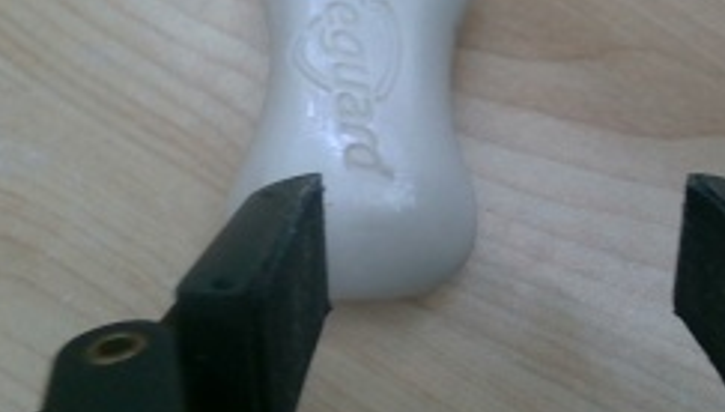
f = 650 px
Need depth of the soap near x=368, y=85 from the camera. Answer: 5.0 inches
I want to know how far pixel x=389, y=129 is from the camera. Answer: 4.9 inches
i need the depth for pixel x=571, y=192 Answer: 5.8 inches
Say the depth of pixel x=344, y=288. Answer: 5.1 inches
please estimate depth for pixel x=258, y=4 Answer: 6.7 inches
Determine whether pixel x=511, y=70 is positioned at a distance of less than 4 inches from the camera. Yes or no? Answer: No
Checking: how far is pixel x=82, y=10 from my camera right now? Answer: 6.9 inches
